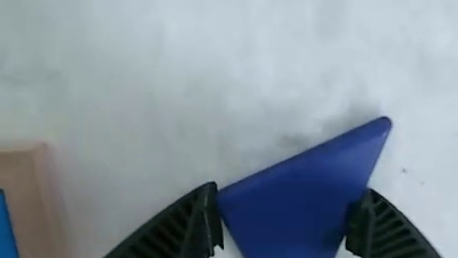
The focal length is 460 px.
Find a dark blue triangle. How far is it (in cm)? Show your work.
Pixel: (299, 221)
Edges: (234, 183), (345, 232)
Size in pixels = sqrt((345 - 234)**2 + (232 - 183)**2) = 121 px
Physical size ~ 3.0 cm
Distance = focal length * physical size / size in pixels = 460 * 3.0 / 121 = 11.4 cm
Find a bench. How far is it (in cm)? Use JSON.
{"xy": [236, 7], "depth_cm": 10.4}
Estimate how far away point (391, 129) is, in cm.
10.9
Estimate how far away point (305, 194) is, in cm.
11.0
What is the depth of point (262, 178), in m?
0.110
